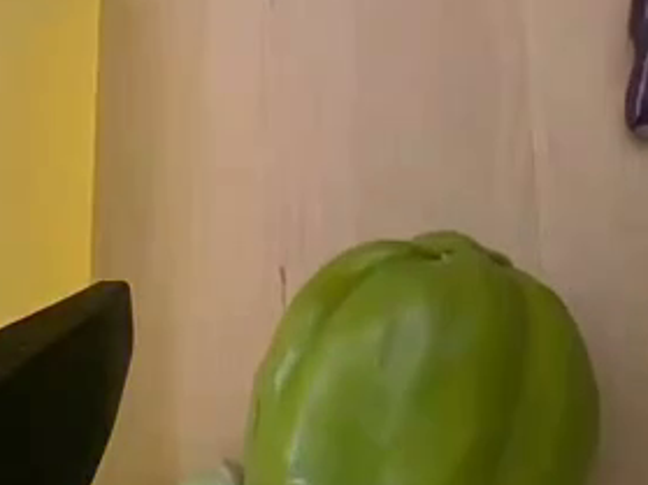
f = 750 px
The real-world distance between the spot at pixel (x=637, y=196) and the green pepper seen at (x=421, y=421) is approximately 9.5cm.
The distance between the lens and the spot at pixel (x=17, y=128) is 17.2cm.
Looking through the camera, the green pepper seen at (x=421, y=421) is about 13.6cm away.
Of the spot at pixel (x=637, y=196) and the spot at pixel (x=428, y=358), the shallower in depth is the spot at pixel (x=428, y=358).
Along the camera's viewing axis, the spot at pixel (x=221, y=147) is 21.4cm out.
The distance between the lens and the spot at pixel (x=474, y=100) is 20.4cm.
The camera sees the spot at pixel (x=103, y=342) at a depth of 9.6cm.
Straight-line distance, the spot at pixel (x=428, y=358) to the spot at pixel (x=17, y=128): 10.7cm.
